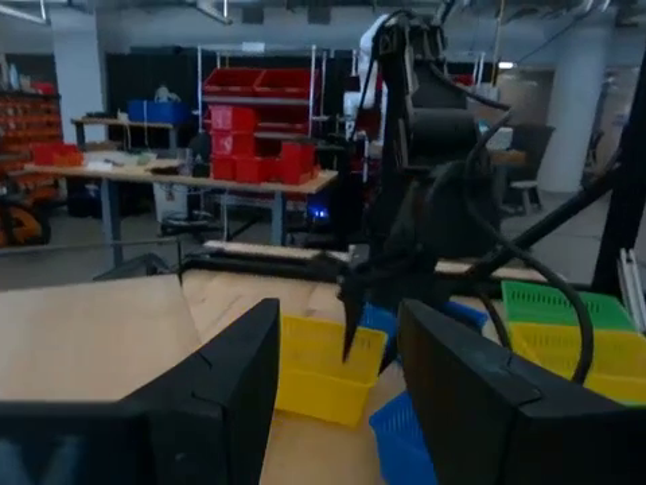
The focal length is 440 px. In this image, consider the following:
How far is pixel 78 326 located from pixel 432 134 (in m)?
0.332

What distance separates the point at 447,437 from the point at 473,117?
0.387 m

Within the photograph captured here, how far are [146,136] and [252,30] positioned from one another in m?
1.565

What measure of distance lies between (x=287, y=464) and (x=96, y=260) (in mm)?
3374

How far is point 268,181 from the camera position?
92.07 inches

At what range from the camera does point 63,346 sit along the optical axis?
260mm

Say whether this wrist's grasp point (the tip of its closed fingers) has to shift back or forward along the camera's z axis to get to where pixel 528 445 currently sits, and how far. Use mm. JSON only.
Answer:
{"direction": "back", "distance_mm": 52}

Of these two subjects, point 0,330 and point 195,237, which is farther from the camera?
point 195,237

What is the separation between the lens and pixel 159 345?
0.886ft

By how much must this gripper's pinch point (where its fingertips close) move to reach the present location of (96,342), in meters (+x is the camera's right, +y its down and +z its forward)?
(-0.149, 0.043, 0.159)

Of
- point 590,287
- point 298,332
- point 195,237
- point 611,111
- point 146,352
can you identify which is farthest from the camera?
point 611,111

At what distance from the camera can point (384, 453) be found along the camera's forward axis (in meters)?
0.345

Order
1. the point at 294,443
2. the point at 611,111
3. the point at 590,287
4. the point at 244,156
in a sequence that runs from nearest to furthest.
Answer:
the point at 294,443 < the point at 590,287 < the point at 244,156 < the point at 611,111

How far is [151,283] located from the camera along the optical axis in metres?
0.370

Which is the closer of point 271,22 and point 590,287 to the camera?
point 590,287

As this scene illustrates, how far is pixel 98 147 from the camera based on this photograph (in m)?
3.446

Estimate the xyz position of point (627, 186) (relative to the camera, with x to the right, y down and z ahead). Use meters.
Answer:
(0.470, -0.086, 0.686)

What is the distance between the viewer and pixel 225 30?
14.989ft

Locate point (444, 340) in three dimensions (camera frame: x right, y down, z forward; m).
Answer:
(0.023, 0.018, 0.082)

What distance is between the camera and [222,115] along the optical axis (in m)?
2.279

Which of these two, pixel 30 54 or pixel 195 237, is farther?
pixel 30 54

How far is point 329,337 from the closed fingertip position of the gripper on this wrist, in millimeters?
374

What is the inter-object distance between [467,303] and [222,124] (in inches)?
73.83

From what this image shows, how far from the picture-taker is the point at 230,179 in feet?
7.633

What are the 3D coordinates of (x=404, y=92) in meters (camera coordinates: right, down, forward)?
(0.085, -0.157, 0.460)

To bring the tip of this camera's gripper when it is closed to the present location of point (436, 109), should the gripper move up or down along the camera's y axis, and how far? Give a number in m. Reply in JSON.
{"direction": "up", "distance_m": 0.147}

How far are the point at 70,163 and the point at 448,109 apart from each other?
2.784m
